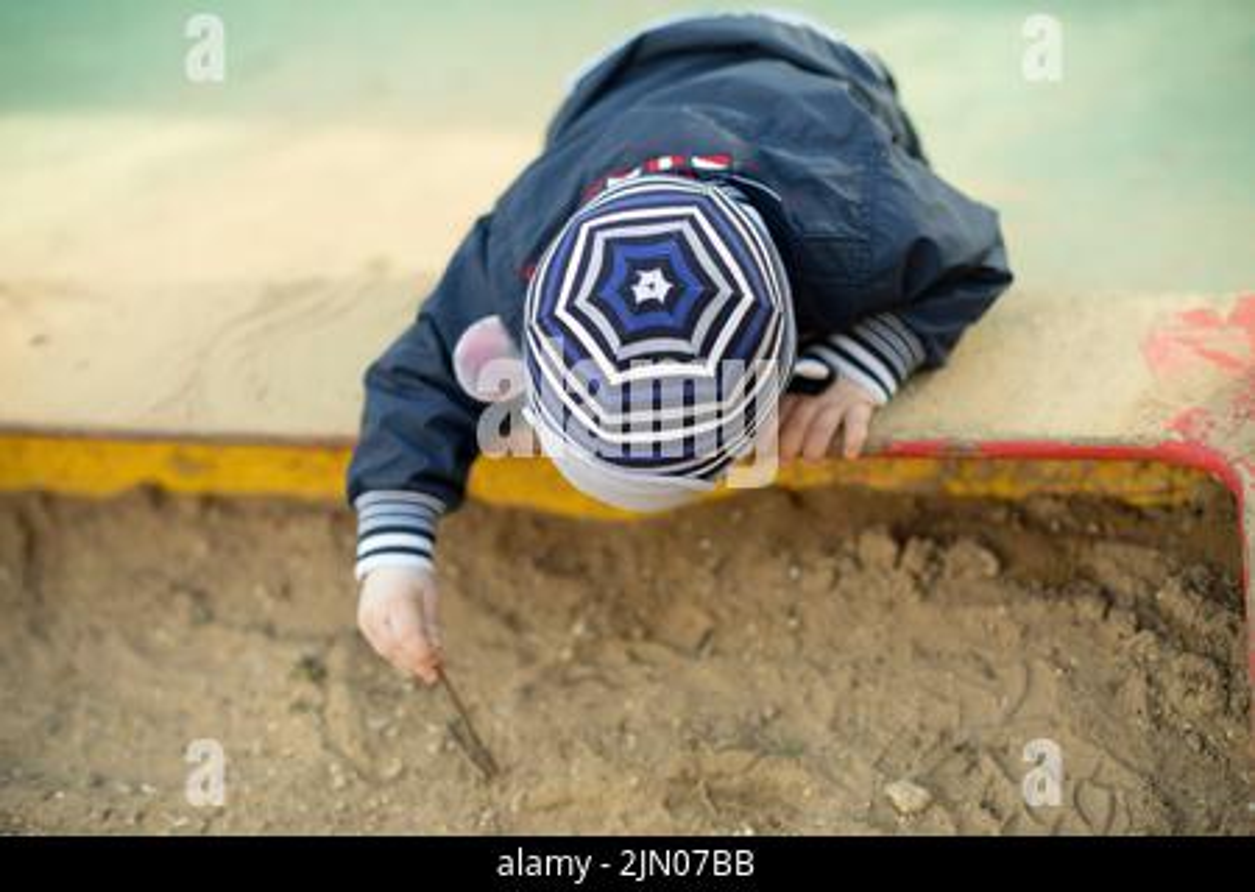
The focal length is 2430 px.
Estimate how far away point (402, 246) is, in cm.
199.8
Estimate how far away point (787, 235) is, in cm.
141.3
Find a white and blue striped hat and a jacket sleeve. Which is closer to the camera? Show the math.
White and blue striped hat: pixel (656, 338), depth ≈ 129.1 cm
Jacket sleeve: pixel (419, 422), depth ≈ 150.6 cm
Comparison: 129.1 < 150.6
Closer: white and blue striped hat
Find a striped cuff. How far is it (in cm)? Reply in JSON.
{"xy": [865, 355], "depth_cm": 150.3}
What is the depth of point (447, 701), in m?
1.61
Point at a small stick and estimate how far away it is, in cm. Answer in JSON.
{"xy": [467, 731], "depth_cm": 158.4}
